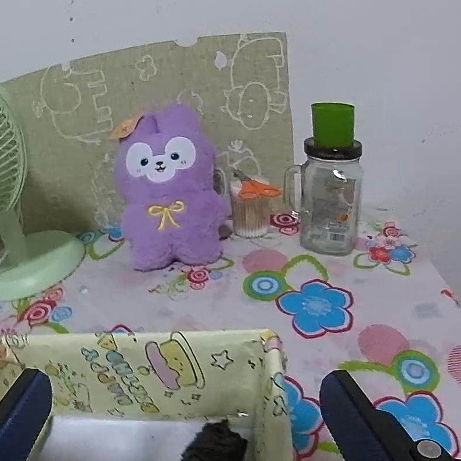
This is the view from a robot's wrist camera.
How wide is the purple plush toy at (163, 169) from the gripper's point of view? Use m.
0.120 m, roughly.
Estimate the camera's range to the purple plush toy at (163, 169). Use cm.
Somewhere near 42.8 cm.
